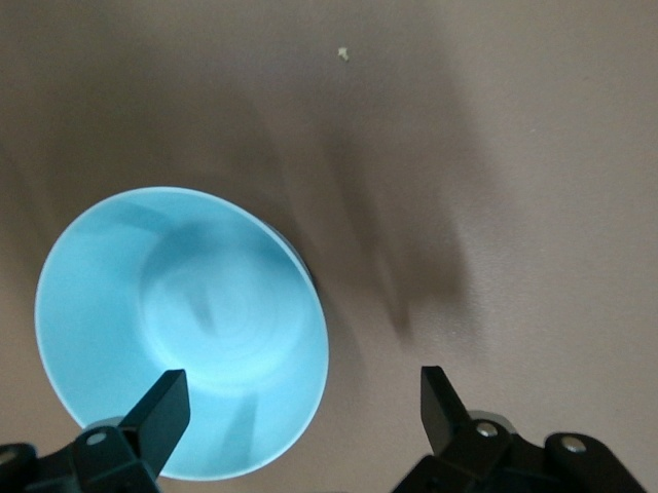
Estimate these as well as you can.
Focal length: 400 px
Shift the hand to face the blue bowl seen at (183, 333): how much over and up or down?
a. 6.1 cm right, then 1.5 cm up
b. 6.1 cm left, then 1.5 cm up
Answer: b
In the approach direction, what's the distance between the fingertips and the blue bowl?
a. 3.1 cm
b. 1.9 cm
Answer: a
